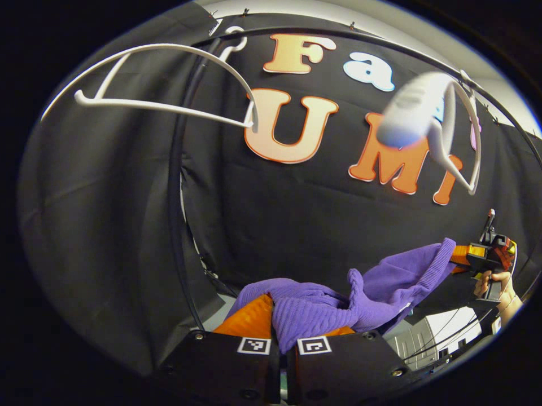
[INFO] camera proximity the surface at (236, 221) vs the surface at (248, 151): the surface at (248, 151)
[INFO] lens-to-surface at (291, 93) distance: 0.528m
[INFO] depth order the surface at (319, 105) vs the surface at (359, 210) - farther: the surface at (359, 210)
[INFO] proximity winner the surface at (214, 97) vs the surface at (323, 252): the surface at (214, 97)
